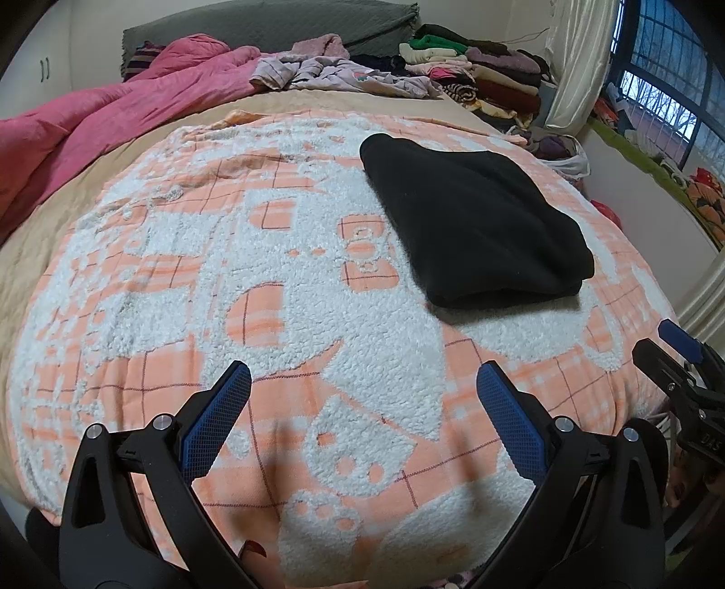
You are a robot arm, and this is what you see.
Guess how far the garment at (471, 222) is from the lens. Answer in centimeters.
20.2
